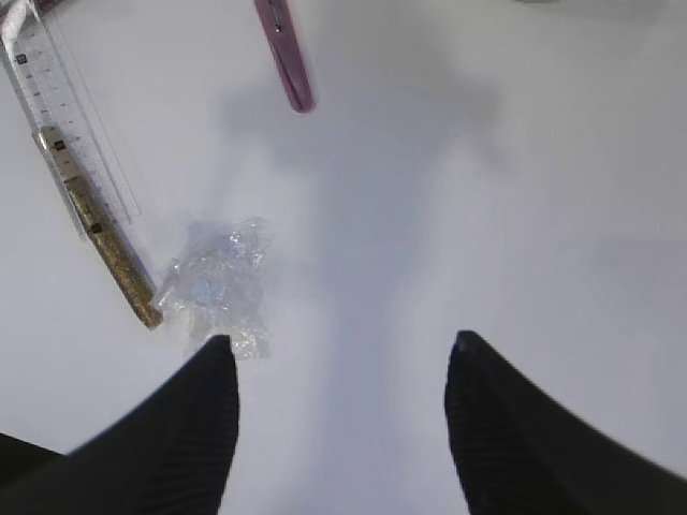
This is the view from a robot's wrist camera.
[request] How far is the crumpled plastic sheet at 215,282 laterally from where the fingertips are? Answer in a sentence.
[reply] The left-right offset of the crumpled plastic sheet at 215,282 with respect to the end effector is 74 mm to the left.
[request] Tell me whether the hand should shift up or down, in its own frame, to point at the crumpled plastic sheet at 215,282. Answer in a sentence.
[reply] In the gripper's own frame, pointing straight at the crumpled plastic sheet at 215,282 requires the gripper to move down.
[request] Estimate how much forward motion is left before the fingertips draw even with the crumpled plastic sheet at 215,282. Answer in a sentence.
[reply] In the pointing direction, the distance still to close between the jaws and the crumpled plastic sheet at 215,282 is 187 mm.
